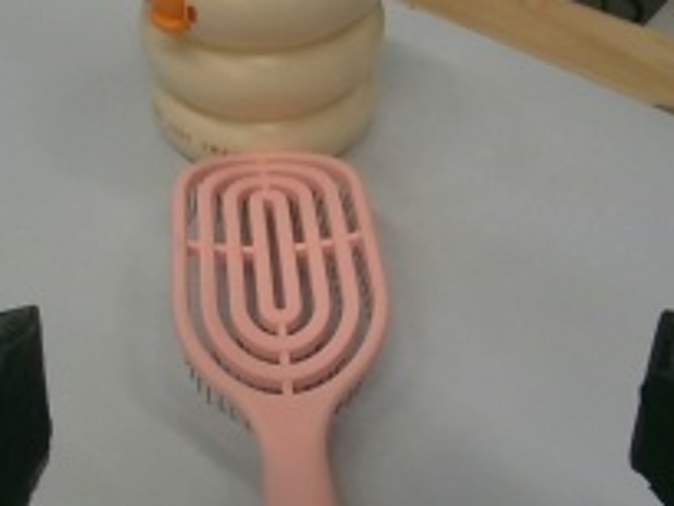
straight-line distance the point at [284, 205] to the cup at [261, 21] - 65 mm
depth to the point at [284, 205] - 266 mm
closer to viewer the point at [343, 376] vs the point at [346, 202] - the point at [343, 376]
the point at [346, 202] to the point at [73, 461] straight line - 135 mm
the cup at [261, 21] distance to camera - 258 mm
